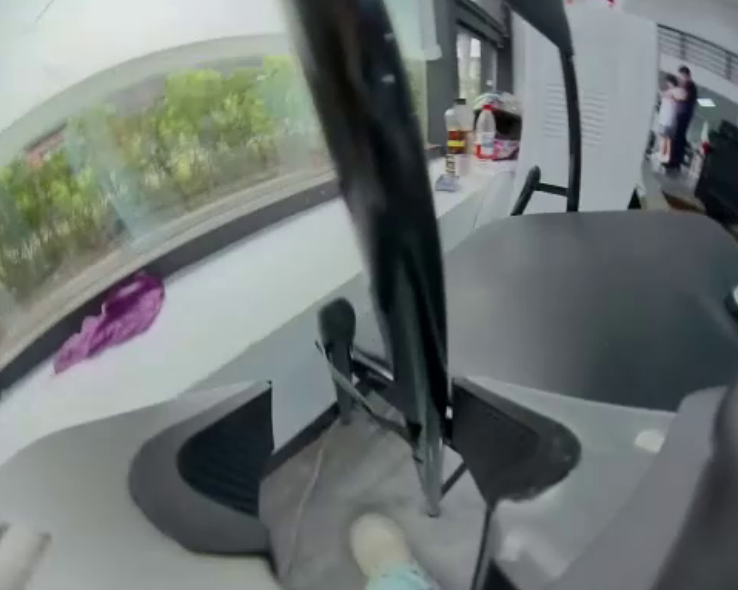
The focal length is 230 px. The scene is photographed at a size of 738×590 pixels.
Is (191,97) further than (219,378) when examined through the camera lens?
Yes

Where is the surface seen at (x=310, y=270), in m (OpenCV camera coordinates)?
(-0.091, -0.038, 0.354)

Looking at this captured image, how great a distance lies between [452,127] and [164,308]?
812 mm

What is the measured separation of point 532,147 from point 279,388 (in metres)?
0.681

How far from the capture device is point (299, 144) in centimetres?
53.9

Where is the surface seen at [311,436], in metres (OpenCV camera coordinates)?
(-0.112, 0.286, 0.429)

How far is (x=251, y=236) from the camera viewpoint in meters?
0.451

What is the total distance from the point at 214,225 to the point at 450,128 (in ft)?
2.198

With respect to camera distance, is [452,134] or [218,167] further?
[452,134]

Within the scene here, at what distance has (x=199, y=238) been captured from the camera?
1.280 ft

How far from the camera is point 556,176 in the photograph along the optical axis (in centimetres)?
39.5

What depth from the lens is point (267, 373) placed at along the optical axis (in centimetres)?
29.3

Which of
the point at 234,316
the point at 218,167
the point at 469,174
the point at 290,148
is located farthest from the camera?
the point at 469,174

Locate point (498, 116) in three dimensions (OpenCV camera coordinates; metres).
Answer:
(0.507, -0.677, 0.676)

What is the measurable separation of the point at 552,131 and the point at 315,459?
0.846 m

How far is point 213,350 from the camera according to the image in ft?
0.837

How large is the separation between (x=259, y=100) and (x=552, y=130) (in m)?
0.668

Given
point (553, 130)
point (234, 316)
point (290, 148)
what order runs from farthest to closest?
point (290, 148), point (553, 130), point (234, 316)

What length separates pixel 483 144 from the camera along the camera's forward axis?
2.146 ft

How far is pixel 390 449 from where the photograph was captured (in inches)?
17.55

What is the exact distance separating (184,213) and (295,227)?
0.866ft

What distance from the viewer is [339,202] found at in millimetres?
539

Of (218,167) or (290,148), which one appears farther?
(290,148)
